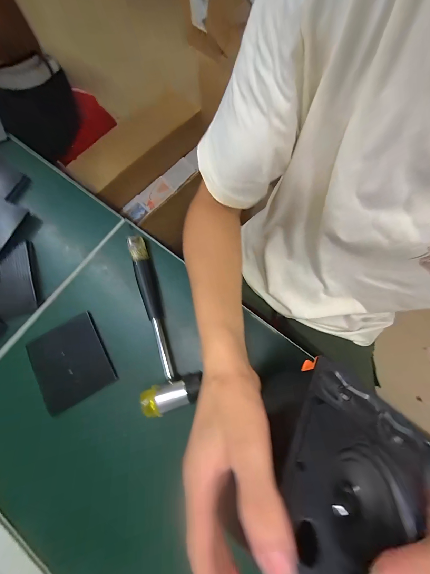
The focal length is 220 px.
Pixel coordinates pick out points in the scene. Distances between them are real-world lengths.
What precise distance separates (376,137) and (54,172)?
47.9 centimetres

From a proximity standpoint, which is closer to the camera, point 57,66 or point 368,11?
point 368,11

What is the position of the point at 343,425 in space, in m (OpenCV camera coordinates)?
(0.101, 0.109, 0.176)

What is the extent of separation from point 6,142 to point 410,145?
0.593 metres

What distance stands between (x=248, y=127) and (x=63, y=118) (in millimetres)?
790

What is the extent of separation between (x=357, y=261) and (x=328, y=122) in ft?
0.719

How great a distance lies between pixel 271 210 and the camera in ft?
1.229

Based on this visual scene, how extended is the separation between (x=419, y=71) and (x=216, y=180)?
190 mm

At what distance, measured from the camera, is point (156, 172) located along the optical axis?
0.865 meters

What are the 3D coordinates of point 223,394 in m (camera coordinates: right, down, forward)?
(0.007, 0.082, 0.173)

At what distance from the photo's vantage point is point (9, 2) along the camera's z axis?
1.607 ft

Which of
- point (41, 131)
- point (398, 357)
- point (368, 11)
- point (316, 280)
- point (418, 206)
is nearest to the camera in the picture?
point (368, 11)

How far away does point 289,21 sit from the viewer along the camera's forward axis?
16.5 centimetres

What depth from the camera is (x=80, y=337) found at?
12.97 inches

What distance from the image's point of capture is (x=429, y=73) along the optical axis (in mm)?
150

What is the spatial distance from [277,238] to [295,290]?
11.6 centimetres

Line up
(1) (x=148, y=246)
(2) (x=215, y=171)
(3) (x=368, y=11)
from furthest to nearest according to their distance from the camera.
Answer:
(1) (x=148, y=246), (2) (x=215, y=171), (3) (x=368, y=11)

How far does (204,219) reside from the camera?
315 mm

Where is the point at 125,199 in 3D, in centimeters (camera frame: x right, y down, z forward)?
(-32.3, -31.6, 81.2)

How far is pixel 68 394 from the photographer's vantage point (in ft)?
0.998

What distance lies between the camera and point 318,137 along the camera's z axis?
0.729ft

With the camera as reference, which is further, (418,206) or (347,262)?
(347,262)

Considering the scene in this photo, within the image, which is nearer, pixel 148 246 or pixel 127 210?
pixel 148 246
